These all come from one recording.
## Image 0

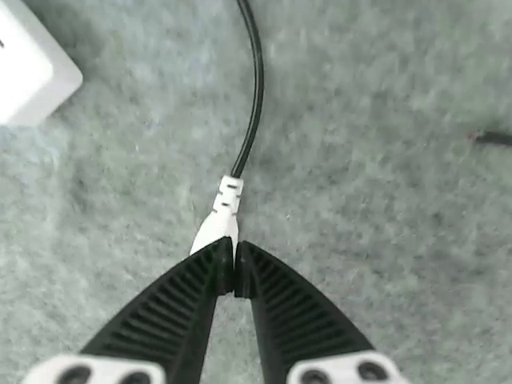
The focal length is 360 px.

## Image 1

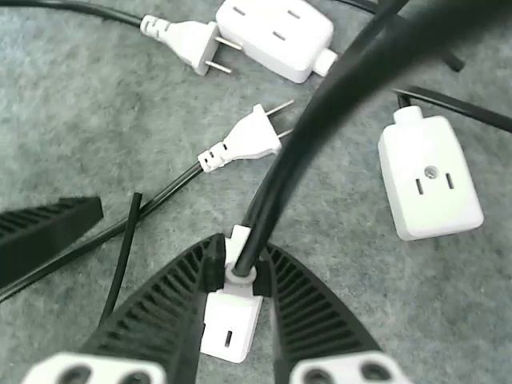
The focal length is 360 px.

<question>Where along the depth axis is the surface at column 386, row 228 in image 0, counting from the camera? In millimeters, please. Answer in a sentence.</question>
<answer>As far as I can tell, the surface at column 386, row 228 in image 0 is 150 millimeters from the camera.</answer>
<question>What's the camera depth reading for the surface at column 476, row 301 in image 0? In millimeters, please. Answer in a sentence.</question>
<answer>The distance between the camera and the surface at column 476, row 301 in image 0 comes out to 157 millimeters.</answer>
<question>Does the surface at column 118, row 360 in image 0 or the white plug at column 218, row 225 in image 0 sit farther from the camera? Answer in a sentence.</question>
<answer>Of the surface at column 118, row 360 in image 0 and the white plug at column 218, row 225 in image 0, the more distant from the viewpoint is the white plug at column 218, row 225 in image 0.</answer>
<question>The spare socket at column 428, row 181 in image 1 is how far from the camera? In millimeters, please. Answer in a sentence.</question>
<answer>The spare socket at column 428, row 181 in image 1 is at a depth of 147 millimeters.</answer>
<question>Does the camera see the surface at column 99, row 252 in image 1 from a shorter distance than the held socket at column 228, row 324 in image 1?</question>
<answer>No.</answer>
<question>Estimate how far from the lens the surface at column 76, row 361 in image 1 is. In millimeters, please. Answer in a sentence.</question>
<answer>Relative to the camera, the surface at column 76, row 361 in image 1 sits at a depth of 72 millimeters.</answer>
